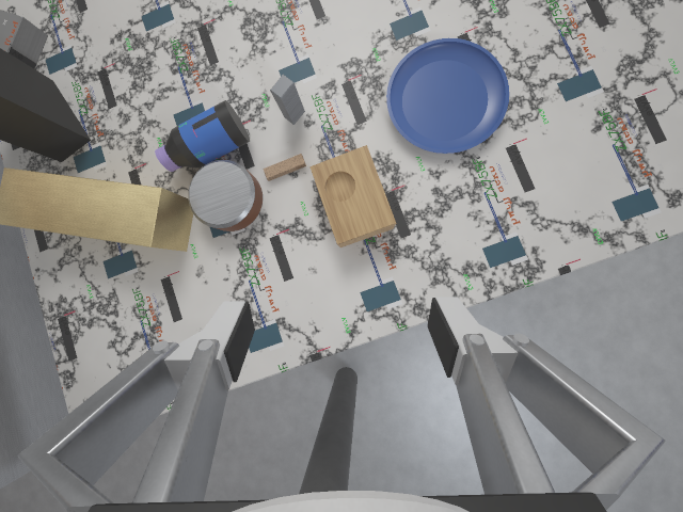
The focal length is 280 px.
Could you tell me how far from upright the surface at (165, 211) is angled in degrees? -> 0
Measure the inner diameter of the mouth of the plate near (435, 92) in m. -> 0.137
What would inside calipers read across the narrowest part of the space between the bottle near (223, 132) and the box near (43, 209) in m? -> 0.030
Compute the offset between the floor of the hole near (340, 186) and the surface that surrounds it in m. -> 0.007
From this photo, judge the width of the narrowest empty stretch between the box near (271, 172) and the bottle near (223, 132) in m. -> 0.037
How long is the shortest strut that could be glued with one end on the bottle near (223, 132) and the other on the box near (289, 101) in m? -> 0.054
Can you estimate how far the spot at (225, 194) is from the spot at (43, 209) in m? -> 0.207
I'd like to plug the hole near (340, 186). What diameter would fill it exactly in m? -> 0.035
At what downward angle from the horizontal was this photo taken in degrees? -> 84
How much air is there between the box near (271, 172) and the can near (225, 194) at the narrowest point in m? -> 0.012
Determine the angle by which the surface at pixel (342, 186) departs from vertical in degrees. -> 90
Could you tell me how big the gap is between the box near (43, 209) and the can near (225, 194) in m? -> 0.009
